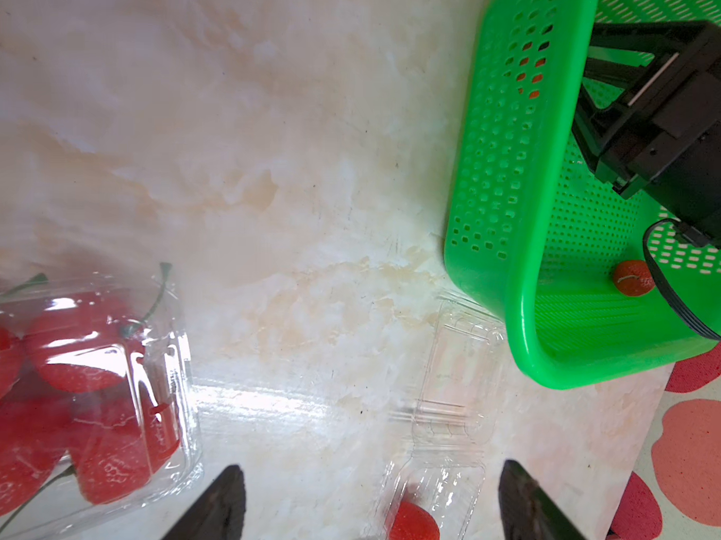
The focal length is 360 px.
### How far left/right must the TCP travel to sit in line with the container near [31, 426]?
Left: 12.5cm

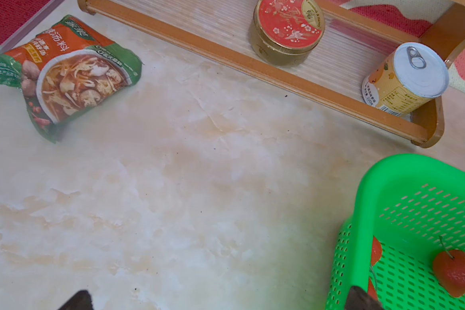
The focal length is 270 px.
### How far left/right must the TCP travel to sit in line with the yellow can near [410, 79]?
Right: 24.0cm

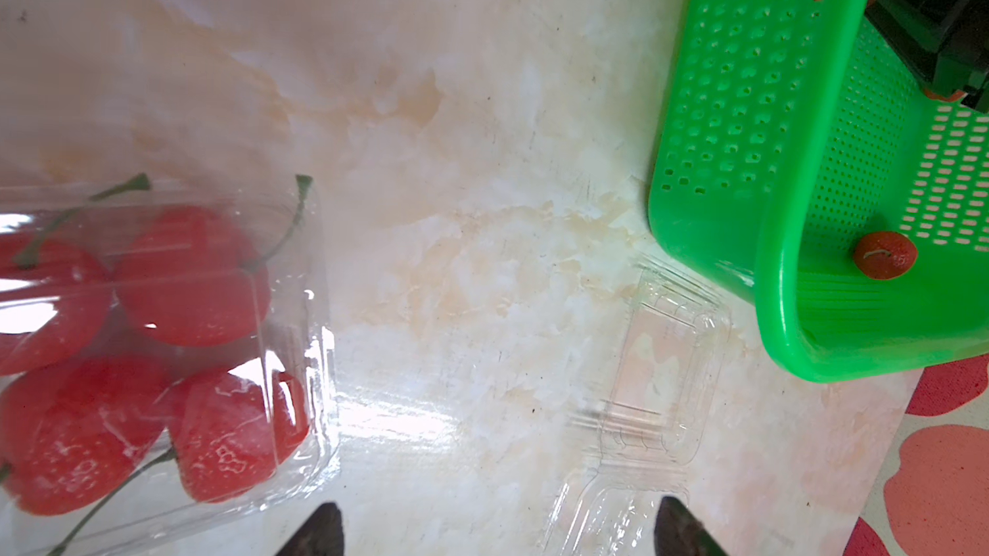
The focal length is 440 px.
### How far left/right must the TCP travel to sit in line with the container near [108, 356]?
Left: 10.9cm

